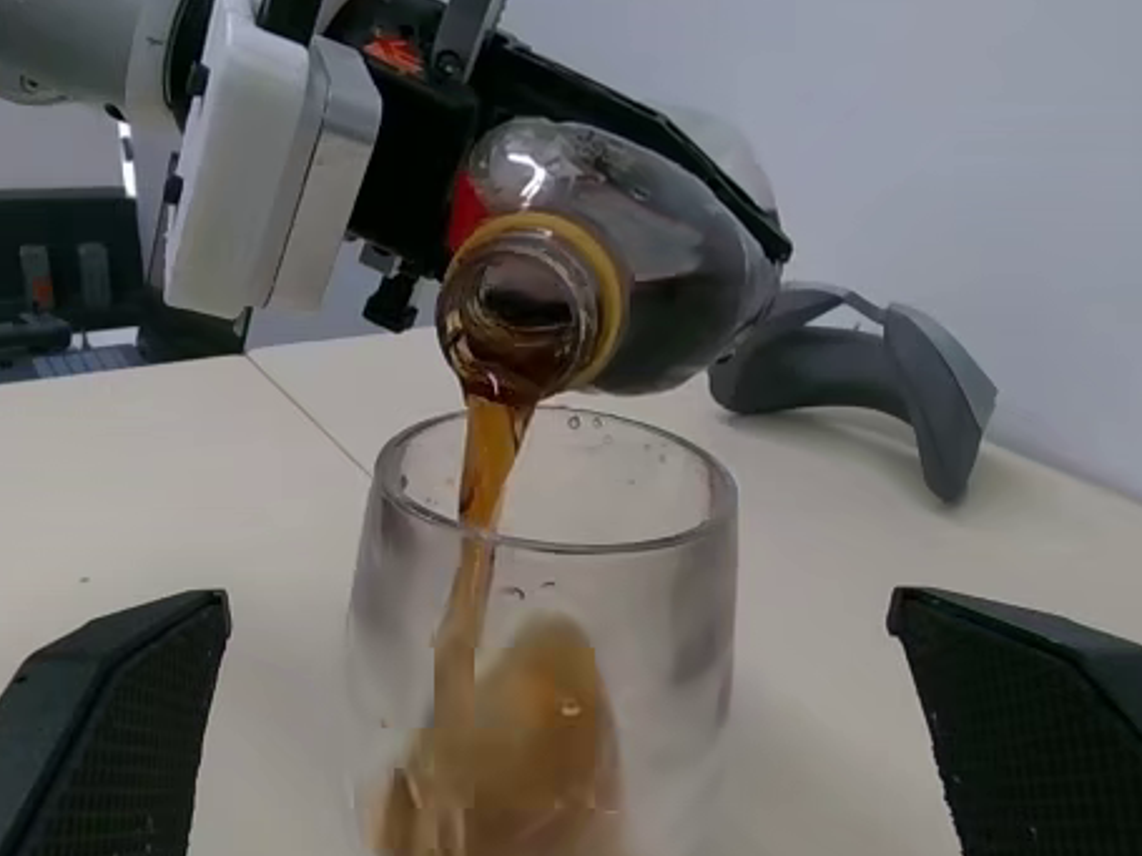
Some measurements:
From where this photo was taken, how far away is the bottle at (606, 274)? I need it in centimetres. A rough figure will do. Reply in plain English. The estimated depth of the bottle at (606, 274) from the camera is 16 centimetres.
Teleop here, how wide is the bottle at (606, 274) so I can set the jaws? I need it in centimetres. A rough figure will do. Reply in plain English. The real width of the bottle at (606, 274) is roughly 4 centimetres.
